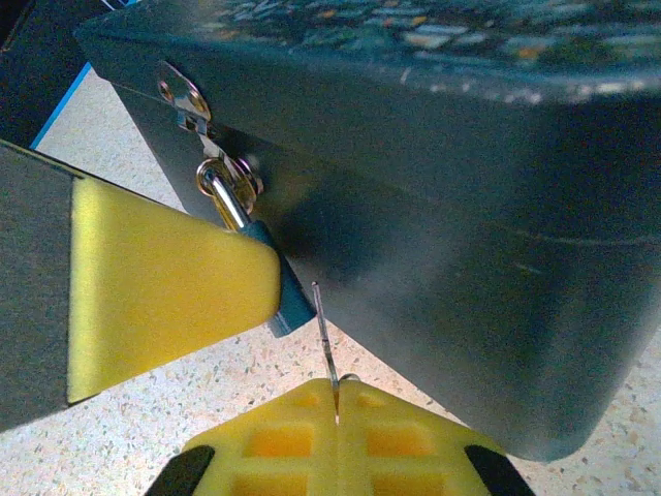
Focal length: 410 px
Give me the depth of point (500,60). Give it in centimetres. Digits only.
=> 4.4
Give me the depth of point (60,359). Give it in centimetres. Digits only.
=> 6.4
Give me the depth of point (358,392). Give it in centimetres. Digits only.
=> 8.3
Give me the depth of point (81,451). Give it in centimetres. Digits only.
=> 23.0
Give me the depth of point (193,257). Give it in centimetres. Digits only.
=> 7.6
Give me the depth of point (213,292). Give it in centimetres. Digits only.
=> 8.0
